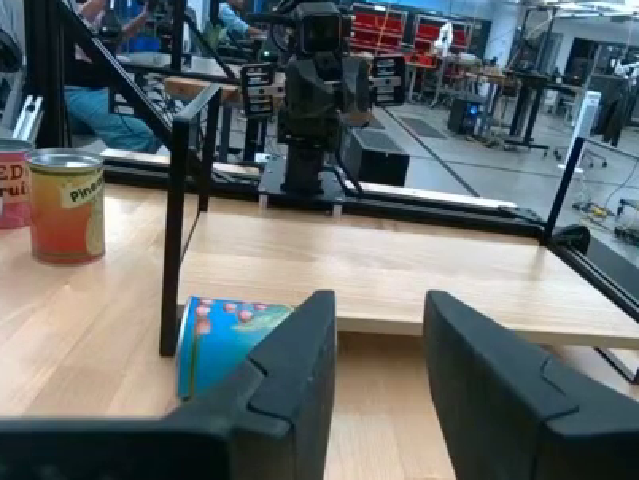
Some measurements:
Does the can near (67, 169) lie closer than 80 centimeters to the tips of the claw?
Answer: yes
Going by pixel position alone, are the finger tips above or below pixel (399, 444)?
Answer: above
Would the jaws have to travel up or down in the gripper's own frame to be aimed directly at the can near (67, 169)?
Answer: down
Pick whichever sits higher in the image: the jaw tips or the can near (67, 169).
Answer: the can near (67, 169)
